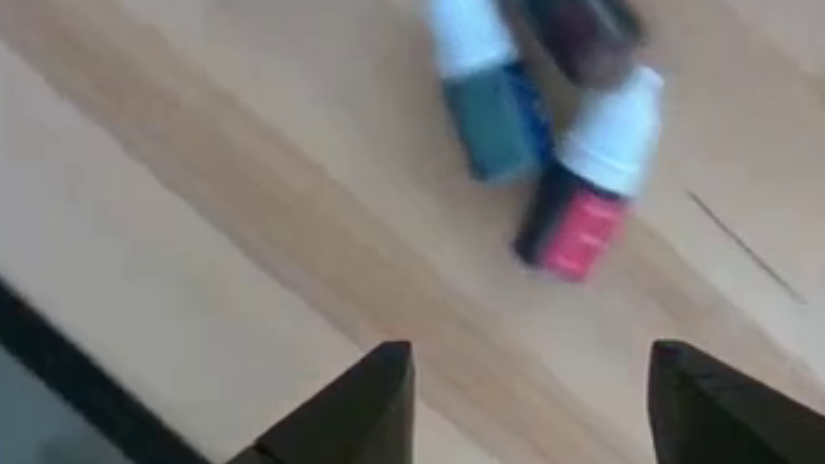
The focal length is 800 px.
Input: Give the distance from the end effector fingertips to the small vial at (578, 11). Tell me briefly.
Output: Roughly 81 millimeters.
Input: Follow the gripper's pointing line: does it get within 40 millimeters of the red-labelled vial at (592, 180)?
Output: yes
Input: Estimate how much forward motion is left before the fingertips draw even with the red-labelled vial at (592, 180). Tell me briefly.
Output: Around 65 millimeters forward.
